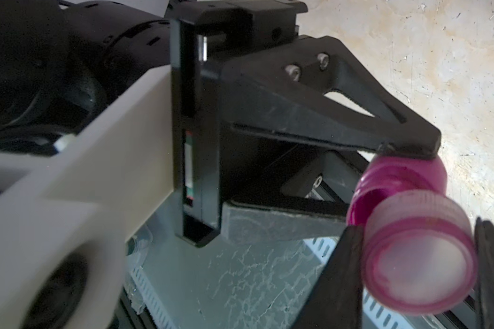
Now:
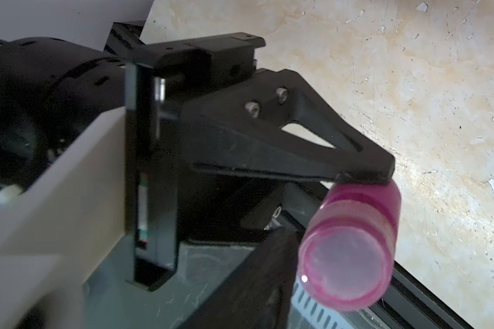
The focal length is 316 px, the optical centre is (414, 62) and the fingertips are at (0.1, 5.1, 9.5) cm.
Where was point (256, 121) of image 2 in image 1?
[296, 85]
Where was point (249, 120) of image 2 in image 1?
[289, 83]
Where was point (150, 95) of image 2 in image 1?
[194, 54]
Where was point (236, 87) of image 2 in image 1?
[277, 50]
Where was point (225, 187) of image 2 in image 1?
[267, 152]
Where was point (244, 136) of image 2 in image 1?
[284, 99]
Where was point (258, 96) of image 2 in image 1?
[299, 60]
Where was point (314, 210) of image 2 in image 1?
[355, 182]
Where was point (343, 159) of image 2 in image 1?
[385, 130]
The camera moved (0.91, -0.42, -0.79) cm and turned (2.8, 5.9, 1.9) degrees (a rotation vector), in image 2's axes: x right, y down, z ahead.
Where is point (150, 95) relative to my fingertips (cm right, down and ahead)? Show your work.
Same point in image 1: (194, 54)
Lens distortion: small, but non-square pixels can throw off triangulation
Depth ≈ 12.0 cm
Right of the camera = (x - centre x) × depth / focal length = (150 - 414) × 12.0 / 316 = -10.0 cm
Down from the camera = (y - centre y) × depth / focal length = (95 - 62) × 12.0 / 316 = 1.3 cm
Offset = (right, down, depth) - fingertips = (-10.0, 1.3, 12.0) - (0.1, 5.1, 9.5) = (-10.1, -3.8, 2.5) cm
Between the fingers? no
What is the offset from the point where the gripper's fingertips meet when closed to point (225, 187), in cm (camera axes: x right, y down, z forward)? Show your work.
Same point in image 1: (267, 152)
Lens distortion: small
Corrected for the turn = (267, 152) rotated by (-2.8, -5.9, -1.9) degrees = (226, 180)
Parallax in y = 180 - 187 = -7 px, too small to triangulate
Depth ≈ 14.5 cm
Right of the camera ≈ -8.7 cm
Down from the camera ≈ 5.4 cm
Offset = (right, down, depth) - fingertips = (-8.7, 5.4, 14.5) - (0.1, 5.1, 9.5) = (-8.8, 0.3, 5.0) cm
Between the fingers? no
